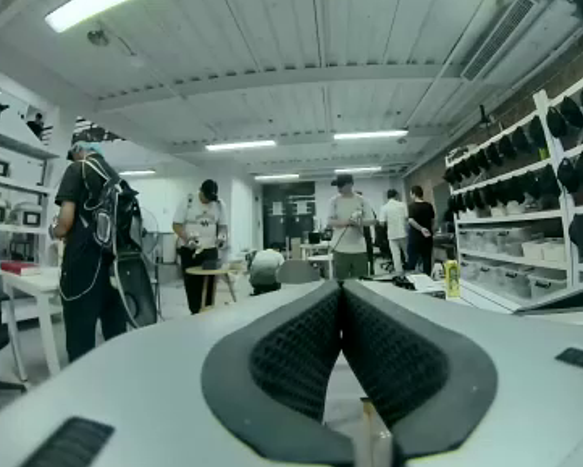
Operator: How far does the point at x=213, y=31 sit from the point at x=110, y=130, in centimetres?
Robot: Approximately 288.6 cm
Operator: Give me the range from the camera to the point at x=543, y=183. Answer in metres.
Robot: Approximately 1.364 m
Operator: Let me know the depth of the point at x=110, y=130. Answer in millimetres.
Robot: Approximately 3574 mm
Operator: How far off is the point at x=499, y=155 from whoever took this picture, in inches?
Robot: Approximately 77.8 in
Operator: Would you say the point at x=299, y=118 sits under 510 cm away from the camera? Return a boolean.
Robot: True
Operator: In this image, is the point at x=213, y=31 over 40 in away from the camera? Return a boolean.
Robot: True
